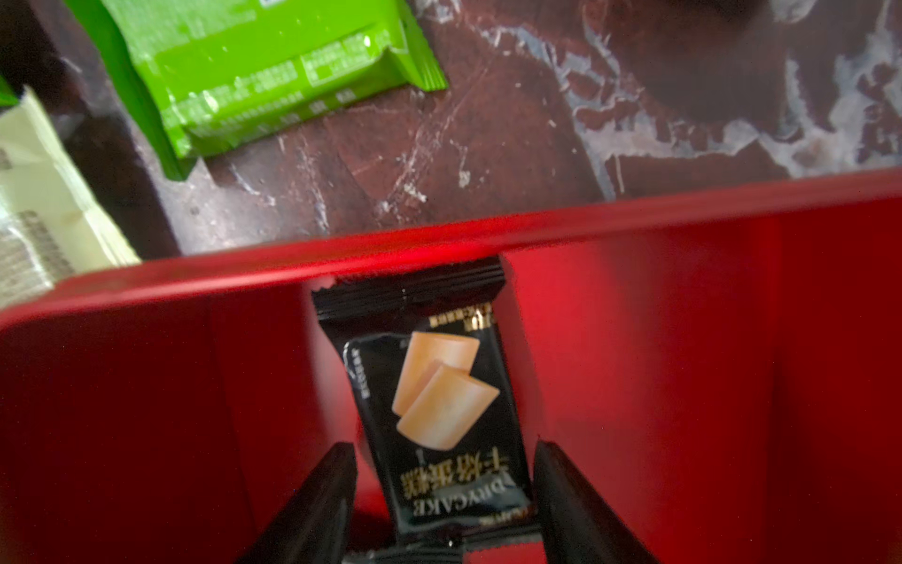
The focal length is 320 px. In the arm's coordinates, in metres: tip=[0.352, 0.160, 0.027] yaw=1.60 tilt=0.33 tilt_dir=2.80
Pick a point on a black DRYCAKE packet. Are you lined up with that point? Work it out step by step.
Black DRYCAKE packet: pixel (411, 330)
Spot straight below the gripper: (445, 458)
Error right in the picture ≈ -0.010 m
Error up in the picture ≈ 0.038 m
Picture right, in the arm's axes = (cos(yaw), sin(yaw)) = (cos(1.60), sin(1.60)) = (-0.029, 1.000)
Picture up, in the arm's axes = (-sin(yaw), cos(yaw)) = (-1.000, -0.029)
Move = error right · picture right + error up · picture up = -0.010 · (-0.029, 1.000) + 0.038 · (-1.000, -0.029) = (-0.038, -0.011) m
New position = tip + move = (0.352, 0.160) + (-0.038, -0.011) = (0.314, 0.149) m
Distance to move = √((-0.038)² + (-0.011)²) = 0.040 m
Lined up (within 0.02 m)? 0.040 ≥ 0.02, so no
